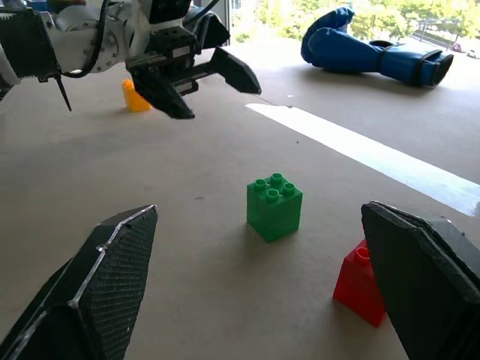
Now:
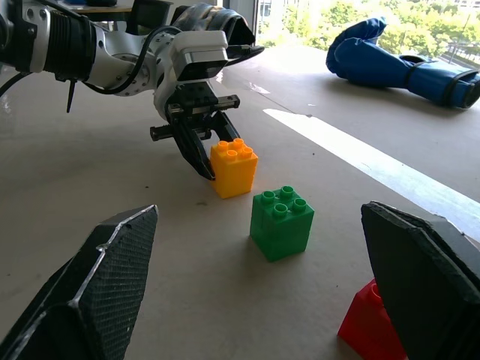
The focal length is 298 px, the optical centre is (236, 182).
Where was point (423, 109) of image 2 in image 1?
[395, 90]
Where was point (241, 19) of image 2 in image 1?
[214, 16]
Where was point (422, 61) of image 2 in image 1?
[391, 45]
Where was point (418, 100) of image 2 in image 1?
[390, 83]
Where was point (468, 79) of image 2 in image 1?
[434, 59]
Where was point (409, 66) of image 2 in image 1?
[379, 51]
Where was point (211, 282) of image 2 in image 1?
[218, 265]
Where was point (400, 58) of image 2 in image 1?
[370, 43]
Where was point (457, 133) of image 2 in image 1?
[426, 110]
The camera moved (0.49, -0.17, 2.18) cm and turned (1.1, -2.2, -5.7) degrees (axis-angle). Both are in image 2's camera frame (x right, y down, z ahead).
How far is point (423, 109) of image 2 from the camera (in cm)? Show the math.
Match in image 1: (395, 90)
Lens distortion: small
Corrected for the turn = (395, 90) rotated by (-1.1, 2.2, 5.7) degrees = (417, 111)
Disparity in x = 417 - 423 = -6 px, too small to triangulate
Depth ≈ 46.7 cm
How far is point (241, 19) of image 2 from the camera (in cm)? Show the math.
Match in image 1: (214, 16)
Lens distortion: small
Corrected for the turn = (214, 16) rotated by (-1.1, 2.2, 5.7) degrees = (242, 23)
Disparity in y = 23 - 19 = 4 px, too small to triangulate
Depth ≈ 95.1 cm
